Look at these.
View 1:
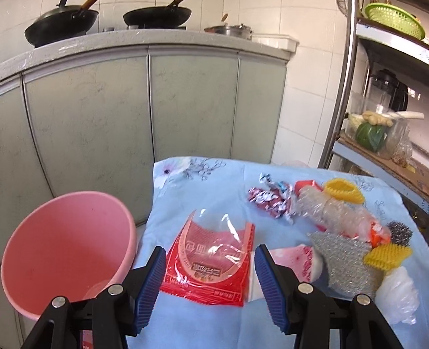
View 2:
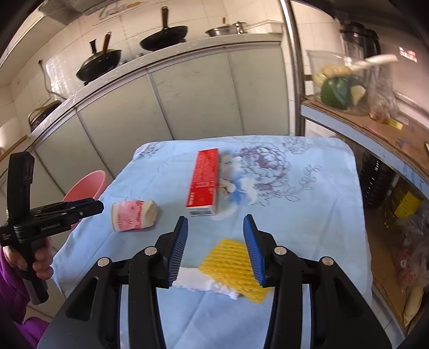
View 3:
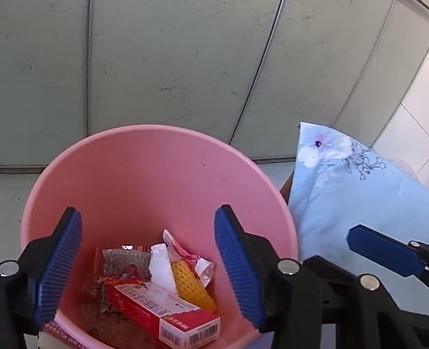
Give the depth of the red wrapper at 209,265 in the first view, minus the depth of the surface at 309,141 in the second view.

-93 mm

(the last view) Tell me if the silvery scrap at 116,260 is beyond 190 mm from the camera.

yes

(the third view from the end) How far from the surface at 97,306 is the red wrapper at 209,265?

141 mm

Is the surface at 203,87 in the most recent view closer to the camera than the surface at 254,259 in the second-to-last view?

no

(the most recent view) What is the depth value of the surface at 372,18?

647 mm

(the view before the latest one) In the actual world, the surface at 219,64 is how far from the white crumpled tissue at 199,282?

860 mm

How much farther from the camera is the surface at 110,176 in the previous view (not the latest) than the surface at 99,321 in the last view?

485 mm

